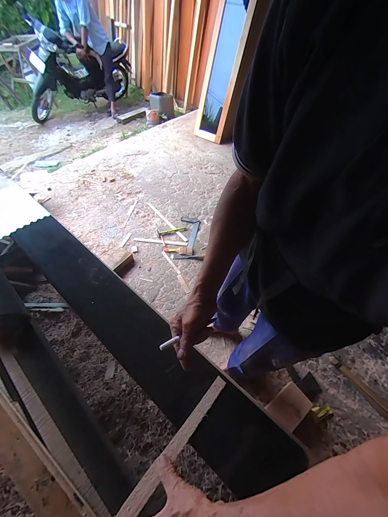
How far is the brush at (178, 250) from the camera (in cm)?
156.7
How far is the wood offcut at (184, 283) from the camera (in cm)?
140.9
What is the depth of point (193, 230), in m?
1.70
